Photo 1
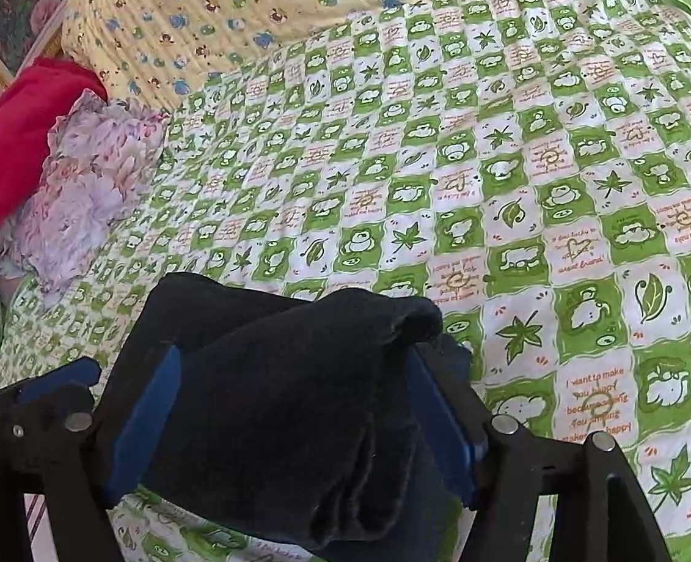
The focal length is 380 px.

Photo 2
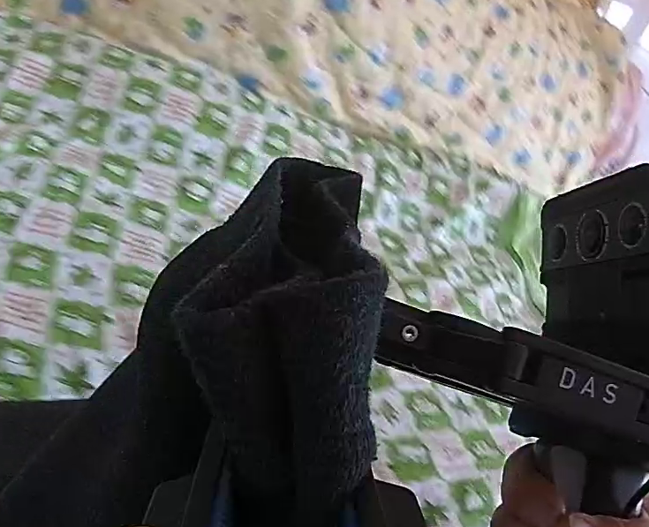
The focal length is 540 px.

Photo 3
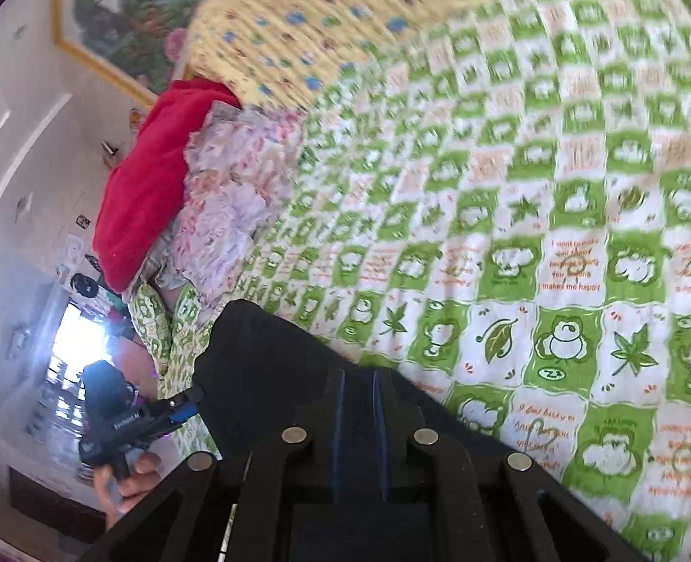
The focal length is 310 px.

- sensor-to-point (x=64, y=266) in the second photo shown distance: 0.366 m.
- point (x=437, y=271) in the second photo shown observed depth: 0.621 m.
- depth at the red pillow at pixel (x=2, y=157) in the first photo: 0.464 m.
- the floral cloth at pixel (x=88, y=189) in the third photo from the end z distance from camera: 0.552 m.
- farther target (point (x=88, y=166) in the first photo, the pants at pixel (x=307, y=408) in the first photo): Point (x=88, y=166) in the first photo.
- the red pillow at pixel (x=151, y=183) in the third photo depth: 0.526 m.
